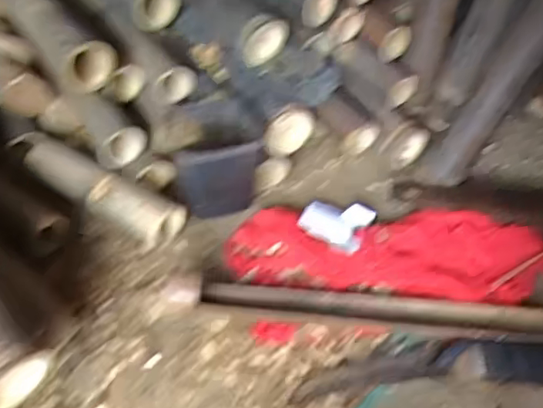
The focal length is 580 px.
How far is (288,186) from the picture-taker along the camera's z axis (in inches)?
32.42

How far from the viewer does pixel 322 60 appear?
896mm

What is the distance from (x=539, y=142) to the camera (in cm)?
90.9

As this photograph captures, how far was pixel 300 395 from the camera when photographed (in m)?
0.61

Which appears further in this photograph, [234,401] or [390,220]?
[390,220]

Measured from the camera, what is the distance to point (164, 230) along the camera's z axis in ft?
2.45

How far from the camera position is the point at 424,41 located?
2.971ft

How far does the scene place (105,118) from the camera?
0.84 meters

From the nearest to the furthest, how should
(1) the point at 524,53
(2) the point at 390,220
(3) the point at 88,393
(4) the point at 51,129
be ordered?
(3) the point at 88,393
(1) the point at 524,53
(2) the point at 390,220
(4) the point at 51,129

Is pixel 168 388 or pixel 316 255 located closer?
pixel 168 388

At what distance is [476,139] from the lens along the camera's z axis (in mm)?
748

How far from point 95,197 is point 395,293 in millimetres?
389

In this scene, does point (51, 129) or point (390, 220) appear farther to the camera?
point (51, 129)

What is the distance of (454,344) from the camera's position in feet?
2.06

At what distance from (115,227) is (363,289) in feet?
1.04

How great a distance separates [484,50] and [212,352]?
559 mm

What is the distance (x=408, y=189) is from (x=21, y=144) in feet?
1.75

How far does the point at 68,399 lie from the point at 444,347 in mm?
387

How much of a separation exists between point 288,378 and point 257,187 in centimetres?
26.9

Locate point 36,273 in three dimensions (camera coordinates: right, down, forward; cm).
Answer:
(-26.8, 7.8, 67.1)

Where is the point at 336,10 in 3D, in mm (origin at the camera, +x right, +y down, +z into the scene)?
(98, -291, 846)

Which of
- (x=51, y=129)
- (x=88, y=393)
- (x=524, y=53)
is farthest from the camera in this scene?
(x=51, y=129)

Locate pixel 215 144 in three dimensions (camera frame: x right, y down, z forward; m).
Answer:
(-0.076, -0.081, 0.781)
